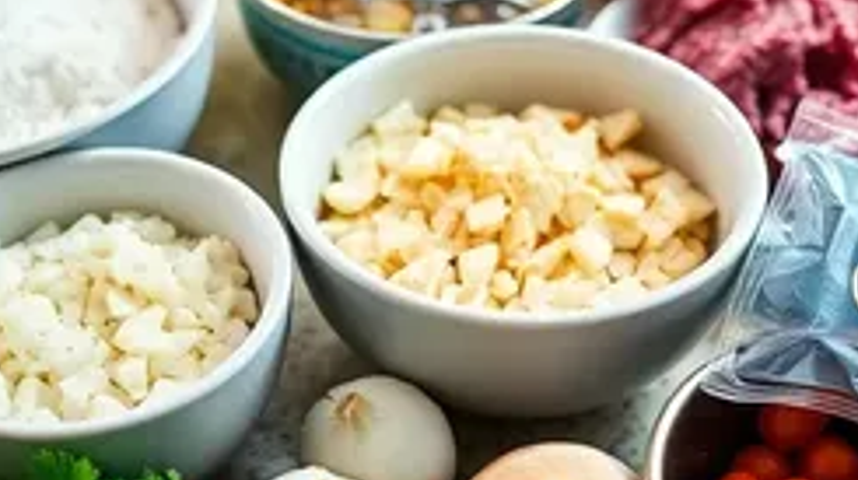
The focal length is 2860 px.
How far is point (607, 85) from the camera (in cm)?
97.8
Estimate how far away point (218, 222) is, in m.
0.95
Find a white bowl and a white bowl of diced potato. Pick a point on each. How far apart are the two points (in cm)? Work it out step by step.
White bowl: pixel (523, 341), depth ≈ 89.2 cm
White bowl of diced potato: pixel (471, 190), depth ≈ 94.4 cm
Gap across the image ≈ 5.1 cm
Depth gap = 94.4 - 89.2 = 5.2 cm
Total distance = sqrt(gap across the image^2 + depth gap^2) = sqrt(5.1^2 + 5.2^2) = 7.3 cm
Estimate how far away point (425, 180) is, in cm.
94.9
